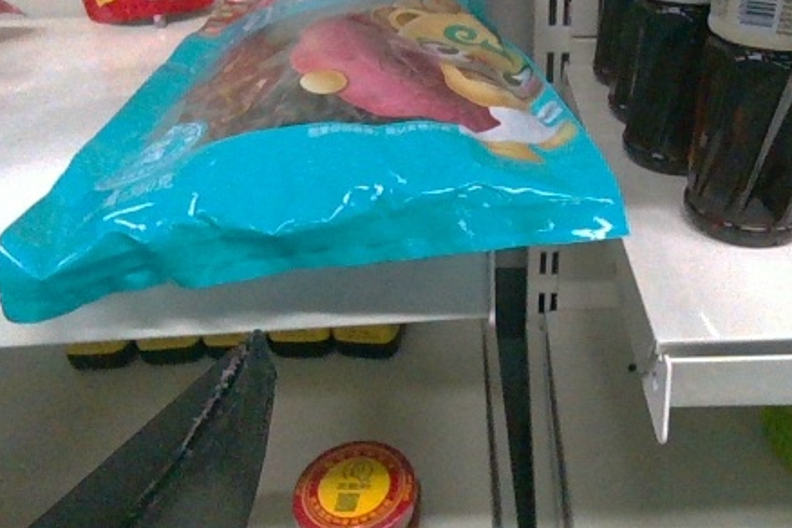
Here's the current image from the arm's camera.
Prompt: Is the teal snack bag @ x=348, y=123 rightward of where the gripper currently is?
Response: no

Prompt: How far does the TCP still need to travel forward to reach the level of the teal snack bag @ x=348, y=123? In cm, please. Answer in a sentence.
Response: Ignoring sideways offset, the teal snack bag @ x=348, y=123 is ahead of the fingertips along the tool axis by 17.3 centimetres.

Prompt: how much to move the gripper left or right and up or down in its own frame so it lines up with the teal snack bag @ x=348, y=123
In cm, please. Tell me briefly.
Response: Shift 6.4 centimetres to the left and 4.0 centimetres down.

